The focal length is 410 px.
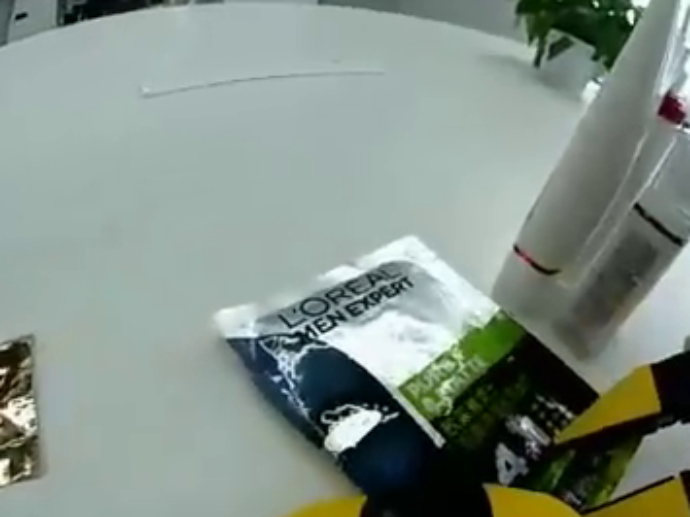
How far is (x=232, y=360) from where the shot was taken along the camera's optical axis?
0.153 m

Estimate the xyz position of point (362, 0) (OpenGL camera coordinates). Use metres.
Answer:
(0.040, 2.119, -2.914)

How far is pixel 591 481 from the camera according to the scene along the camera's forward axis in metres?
0.122

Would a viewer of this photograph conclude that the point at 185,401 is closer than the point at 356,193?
Yes

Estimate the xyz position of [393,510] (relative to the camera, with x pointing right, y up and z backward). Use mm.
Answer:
(13, -80, -113)

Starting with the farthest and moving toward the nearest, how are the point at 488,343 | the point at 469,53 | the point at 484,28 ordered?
the point at 484,28 > the point at 469,53 > the point at 488,343

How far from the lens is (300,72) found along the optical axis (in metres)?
0.426

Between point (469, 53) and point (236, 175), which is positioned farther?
point (469, 53)

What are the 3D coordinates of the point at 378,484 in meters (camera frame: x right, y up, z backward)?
(0.008, -0.074, -0.120)

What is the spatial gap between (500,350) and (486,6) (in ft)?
9.259

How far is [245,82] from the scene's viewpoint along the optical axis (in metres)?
0.383

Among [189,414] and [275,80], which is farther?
[275,80]

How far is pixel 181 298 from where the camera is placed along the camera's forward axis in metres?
0.172

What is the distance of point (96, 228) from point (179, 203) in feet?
0.168

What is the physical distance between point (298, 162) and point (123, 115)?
6.81 inches

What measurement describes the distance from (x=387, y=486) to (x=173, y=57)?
0.508 m

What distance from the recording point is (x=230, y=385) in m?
0.145

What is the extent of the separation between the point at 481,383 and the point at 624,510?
0.256 ft

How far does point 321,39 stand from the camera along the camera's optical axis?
58.6cm

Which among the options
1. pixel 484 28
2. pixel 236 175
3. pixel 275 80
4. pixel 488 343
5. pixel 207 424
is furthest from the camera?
pixel 484 28

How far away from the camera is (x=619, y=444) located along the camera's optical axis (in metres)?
0.130

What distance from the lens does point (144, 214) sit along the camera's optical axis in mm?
210

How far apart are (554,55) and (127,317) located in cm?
94.4
